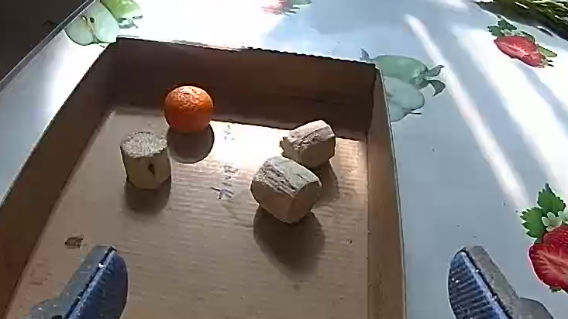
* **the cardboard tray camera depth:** 25.4 cm
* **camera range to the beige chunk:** 27.2 cm
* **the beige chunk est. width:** 2.9 cm
